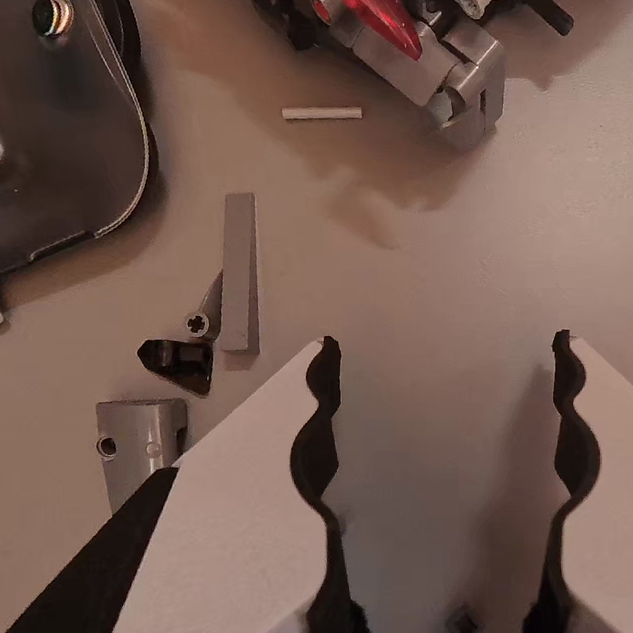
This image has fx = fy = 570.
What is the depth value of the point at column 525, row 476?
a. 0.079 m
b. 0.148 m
b
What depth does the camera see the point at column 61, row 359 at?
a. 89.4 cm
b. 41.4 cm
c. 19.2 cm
c
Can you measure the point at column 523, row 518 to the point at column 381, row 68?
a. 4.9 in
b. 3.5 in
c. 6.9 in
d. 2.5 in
a
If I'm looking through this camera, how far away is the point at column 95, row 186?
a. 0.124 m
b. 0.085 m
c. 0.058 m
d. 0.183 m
d
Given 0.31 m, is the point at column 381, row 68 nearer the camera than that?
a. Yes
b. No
a
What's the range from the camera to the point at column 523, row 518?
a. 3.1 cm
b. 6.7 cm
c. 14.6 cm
c
